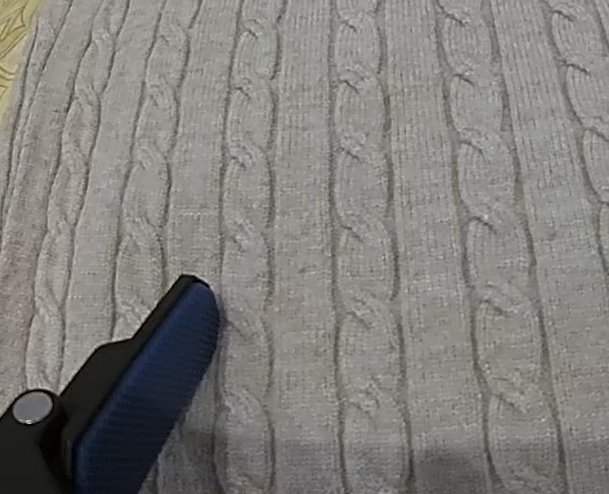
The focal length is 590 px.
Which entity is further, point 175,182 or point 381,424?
point 175,182

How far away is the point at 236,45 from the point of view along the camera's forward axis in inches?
5.77

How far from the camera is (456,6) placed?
0.134 meters

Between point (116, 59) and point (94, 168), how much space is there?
34 millimetres

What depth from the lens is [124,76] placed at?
0.152 m

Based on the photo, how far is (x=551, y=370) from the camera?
101 mm

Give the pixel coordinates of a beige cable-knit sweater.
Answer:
[468,73]

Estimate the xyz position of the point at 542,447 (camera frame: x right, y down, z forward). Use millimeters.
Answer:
(40, 38, 96)

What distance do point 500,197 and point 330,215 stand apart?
36 millimetres

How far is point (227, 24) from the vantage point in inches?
5.90

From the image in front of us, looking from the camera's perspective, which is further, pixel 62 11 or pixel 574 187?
pixel 62 11

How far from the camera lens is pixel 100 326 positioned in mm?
126

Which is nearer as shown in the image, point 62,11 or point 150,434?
point 150,434

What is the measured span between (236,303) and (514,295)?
5.6cm

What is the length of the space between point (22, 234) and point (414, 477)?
0.109 m

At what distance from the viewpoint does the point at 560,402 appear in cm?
9.8

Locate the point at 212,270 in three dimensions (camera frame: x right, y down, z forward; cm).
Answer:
(-2.0, 0.5, 12.5)

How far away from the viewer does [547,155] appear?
115 mm
